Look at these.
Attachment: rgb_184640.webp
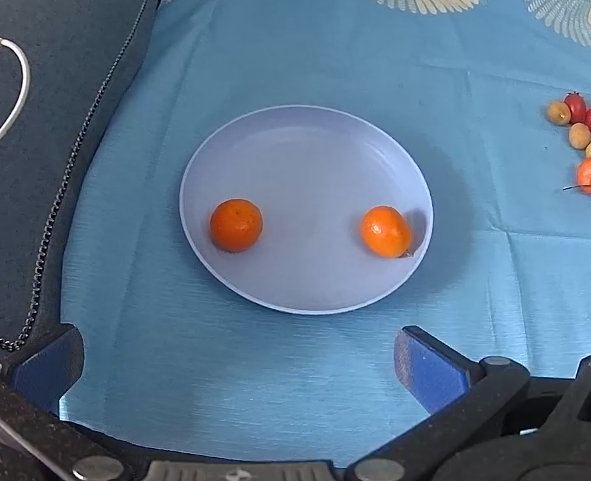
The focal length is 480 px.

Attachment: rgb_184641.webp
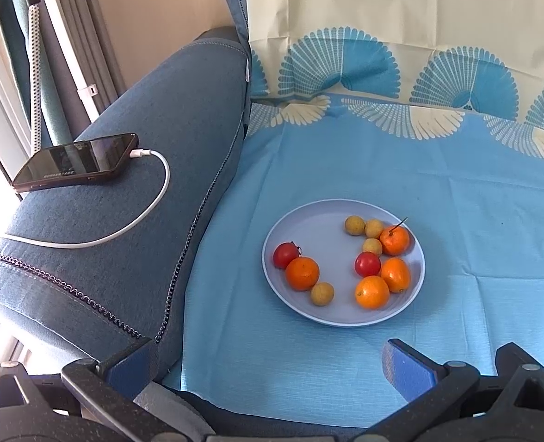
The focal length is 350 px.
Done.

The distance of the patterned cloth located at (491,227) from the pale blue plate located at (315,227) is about 0.28m.
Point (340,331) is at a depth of 0.36m.
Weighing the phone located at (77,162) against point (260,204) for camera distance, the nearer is the phone located at (77,162).
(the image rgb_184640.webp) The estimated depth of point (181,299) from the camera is 0.34m.
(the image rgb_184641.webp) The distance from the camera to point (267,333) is 0.36m.
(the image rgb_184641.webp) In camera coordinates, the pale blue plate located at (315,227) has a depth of 0.46m.
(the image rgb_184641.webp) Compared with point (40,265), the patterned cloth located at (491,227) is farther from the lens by 0.20m.
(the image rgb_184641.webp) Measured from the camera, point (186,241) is 0.42m away.
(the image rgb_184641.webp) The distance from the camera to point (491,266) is 0.40m.
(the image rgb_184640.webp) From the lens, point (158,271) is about 0.35m away.
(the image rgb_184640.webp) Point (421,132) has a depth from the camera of 0.45m.
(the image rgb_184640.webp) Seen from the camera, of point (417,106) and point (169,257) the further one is point (417,106).
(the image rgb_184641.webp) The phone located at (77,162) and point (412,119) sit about 0.62m from each other.
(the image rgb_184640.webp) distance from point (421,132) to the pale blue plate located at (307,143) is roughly 0.12m
